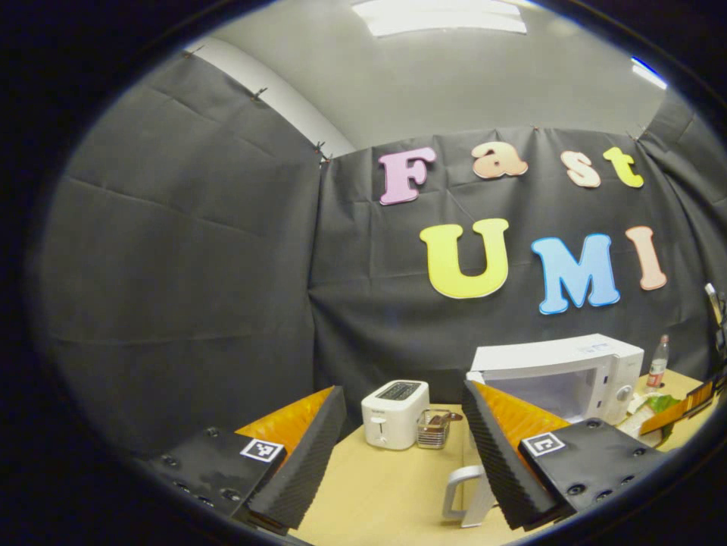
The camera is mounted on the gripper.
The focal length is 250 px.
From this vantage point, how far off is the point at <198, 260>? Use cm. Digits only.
62.3
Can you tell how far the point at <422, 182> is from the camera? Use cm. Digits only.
105.6
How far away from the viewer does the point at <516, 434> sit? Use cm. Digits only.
6.4
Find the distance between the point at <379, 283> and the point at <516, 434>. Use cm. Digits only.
90.0
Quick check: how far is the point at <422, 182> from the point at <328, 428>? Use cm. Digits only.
115.7
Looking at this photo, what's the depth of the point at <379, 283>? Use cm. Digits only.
96.4
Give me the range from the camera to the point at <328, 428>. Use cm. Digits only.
10.0
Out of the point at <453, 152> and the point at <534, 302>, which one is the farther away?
point at <453, 152>
